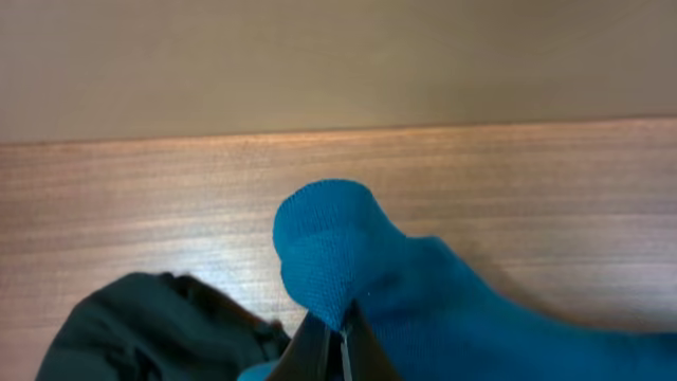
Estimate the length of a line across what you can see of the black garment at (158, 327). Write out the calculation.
Actual size ≈ 19.9 cm
Endpoints: (62, 327), (280, 327)
Size in pixels = 280 − 62 = 218 px
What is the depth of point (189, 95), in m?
0.301
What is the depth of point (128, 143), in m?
0.380
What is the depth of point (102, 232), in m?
0.350
